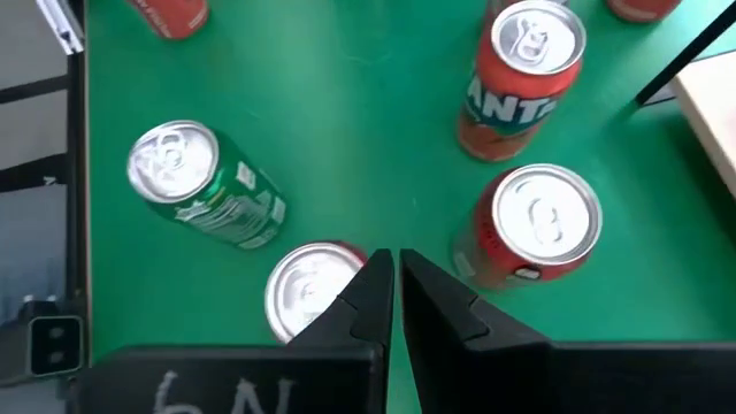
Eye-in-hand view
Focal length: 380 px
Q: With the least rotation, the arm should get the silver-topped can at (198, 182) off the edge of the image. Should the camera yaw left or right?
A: right
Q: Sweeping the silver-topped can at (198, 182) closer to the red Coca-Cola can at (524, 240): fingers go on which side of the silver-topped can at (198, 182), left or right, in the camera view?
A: left
